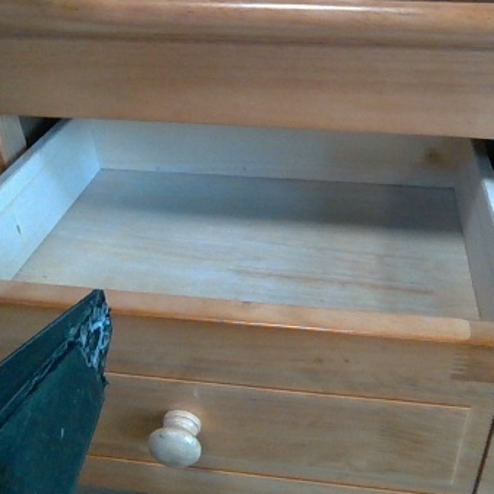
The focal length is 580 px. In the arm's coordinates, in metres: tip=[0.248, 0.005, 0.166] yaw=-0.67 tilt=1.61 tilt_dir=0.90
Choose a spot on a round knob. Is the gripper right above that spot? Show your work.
Round knob: pixel (176, 437)
Going straight down, the gripper lands: below the image
Error right in the image ≈ -0.065 m
Error up in the image ≈ 0.099 m
Image right, in the arm's axes = (cos(yaw), sin(yaw)) = (cos(-0.67), sin(-0.67)) = (0.784, -0.621)
Image up, in the arm's axes = (-sin(yaw), cos(yaw)) = (0.621, 0.784)
Move = error right × image right + error up × image up = -0.065 × (0.784, -0.621) + 0.099 × (0.621, 0.784) = (0.011, 0.118) m
Goal = tip + move = (0.248, 0.005) + (0.011, 0.118) = (0.259, 0.123) m
Length of the move = √(0.011² + 0.118²) = 0.119 m
Lined up (within 0.02 m)? 0.119 ≥ 0.02, so no
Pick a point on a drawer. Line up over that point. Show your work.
Drawer: pixel (259, 241)
Going straight down, the gripper lands: below the image
Error right in the image ≈ -0.039 m
Error up in the image ≈ 0.305 m
Image right, in the arm's axes = (cos(yaw), sin(yaw)) = (cos(-0.67), sin(-0.67)) = (0.784, -0.621)
Image up, in the arm's axes = (-sin(yaw), cos(yaw)) = (0.621, 0.784)
Move = error right × image right + error up × image up = -0.039 × (0.784, -0.621) + 0.305 × (0.621, 0.784) = (0.159, 0.263) m
Goal = tip + move = (0.248, 0.005) + (0.159, 0.263) = (0.407, 0.268) m
Length of the move = √(0.159² + 0.263²) = 0.307 m
Already lined up (within 0.02 m)? 0.307 ≥ 0.02, so no
